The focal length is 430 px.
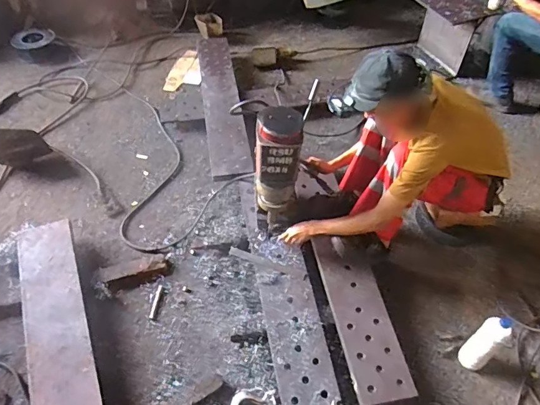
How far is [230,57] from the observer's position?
8.789 feet

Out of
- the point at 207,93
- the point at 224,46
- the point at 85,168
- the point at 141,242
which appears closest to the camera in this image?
the point at 141,242

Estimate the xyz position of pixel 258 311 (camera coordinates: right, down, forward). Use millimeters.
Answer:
(-46, 427, 1696)

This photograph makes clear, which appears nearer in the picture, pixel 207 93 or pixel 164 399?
pixel 164 399

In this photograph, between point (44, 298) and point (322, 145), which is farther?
point (322, 145)

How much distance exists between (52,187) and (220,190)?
825mm

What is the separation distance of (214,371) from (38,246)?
2.857ft

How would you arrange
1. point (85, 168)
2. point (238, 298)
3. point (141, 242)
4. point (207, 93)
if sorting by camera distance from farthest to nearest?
point (207, 93) → point (85, 168) → point (141, 242) → point (238, 298)

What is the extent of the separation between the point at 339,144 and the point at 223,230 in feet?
2.841

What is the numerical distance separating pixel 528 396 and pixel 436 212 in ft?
2.483

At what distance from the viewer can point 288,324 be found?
157.0 cm

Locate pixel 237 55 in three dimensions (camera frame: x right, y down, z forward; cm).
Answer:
(-20.3, -92.7, 271.4)

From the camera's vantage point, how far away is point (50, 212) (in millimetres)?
2020

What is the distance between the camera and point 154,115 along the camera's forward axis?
2.487 m

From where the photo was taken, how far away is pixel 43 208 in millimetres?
2046

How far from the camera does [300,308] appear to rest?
1622 mm

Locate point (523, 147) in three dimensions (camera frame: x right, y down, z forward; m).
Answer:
(1.403, -0.302, 2.384)

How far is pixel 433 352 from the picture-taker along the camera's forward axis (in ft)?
5.316

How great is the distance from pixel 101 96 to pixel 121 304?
4.750 ft

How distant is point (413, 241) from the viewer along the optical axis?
6.514 feet

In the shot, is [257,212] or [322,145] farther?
[322,145]

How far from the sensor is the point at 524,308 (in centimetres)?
180.9

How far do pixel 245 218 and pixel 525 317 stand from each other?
1246 millimetres
